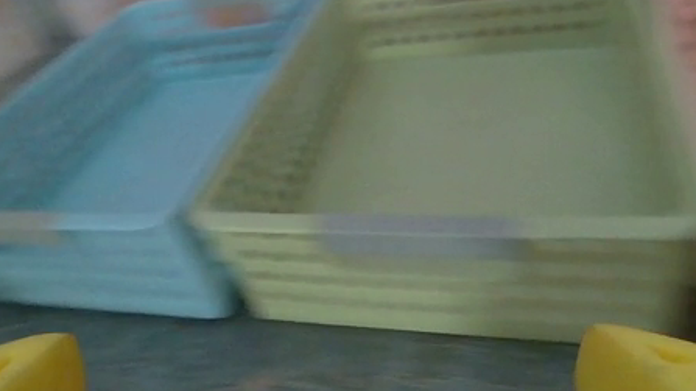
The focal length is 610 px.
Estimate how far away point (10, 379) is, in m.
0.08
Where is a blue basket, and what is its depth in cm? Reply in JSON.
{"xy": [154, 86], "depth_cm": 57.6}
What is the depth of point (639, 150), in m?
0.34
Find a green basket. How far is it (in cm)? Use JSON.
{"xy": [466, 159], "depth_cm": 38.4}
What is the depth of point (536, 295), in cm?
24.7
